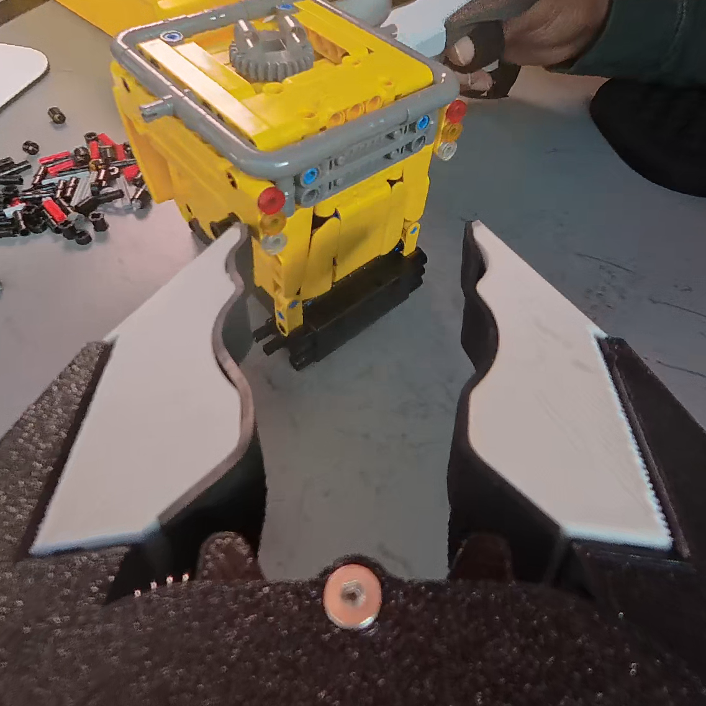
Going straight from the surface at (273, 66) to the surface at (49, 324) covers 0.149 m.
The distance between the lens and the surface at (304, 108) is 0.138 m.
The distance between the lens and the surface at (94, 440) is 0.077 m.
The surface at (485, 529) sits 0.079 m from the camera.
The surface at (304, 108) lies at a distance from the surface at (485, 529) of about 0.119 m.
